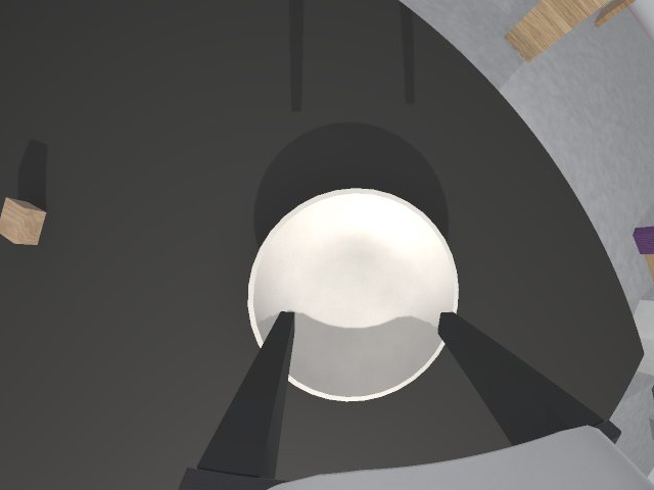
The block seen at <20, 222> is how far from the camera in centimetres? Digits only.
14.0

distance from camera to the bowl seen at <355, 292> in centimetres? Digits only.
18.8

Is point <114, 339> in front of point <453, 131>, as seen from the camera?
Yes

